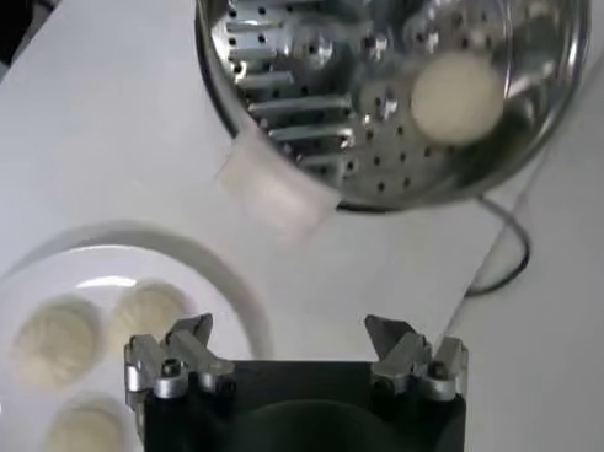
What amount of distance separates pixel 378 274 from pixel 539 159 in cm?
27.4

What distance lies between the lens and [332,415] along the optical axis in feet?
0.425

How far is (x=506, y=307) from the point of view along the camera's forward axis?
542mm

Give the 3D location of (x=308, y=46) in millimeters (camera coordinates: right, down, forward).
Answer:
(5, -150, 338)

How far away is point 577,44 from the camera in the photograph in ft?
1.051

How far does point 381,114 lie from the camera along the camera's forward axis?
0.353 metres

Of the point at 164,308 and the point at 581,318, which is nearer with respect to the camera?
the point at 164,308

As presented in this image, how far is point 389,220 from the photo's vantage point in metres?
0.511

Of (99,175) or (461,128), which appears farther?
(99,175)

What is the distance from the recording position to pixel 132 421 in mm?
421

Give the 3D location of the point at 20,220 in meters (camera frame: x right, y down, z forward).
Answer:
(-0.302, -0.006, 0.407)

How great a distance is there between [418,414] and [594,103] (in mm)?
615

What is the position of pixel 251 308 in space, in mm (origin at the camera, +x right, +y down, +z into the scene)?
(-59, 96, 464)

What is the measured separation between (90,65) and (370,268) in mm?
401

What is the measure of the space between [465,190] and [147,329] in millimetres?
344

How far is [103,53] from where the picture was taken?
43.4cm

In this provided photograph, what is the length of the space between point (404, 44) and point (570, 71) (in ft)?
0.418

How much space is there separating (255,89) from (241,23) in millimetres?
54

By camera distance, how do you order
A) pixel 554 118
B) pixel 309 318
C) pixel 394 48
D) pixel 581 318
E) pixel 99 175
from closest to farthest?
pixel 554 118 < pixel 394 48 < pixel 99 175 < pixel 309 318 < pixel 581 318

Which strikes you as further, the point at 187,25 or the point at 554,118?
the point at 187,25

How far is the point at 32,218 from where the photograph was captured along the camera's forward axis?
1.346 feet

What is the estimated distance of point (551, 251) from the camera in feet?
1.837

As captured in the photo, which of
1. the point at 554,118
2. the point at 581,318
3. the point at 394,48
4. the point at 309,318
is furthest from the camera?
the point at 581,318
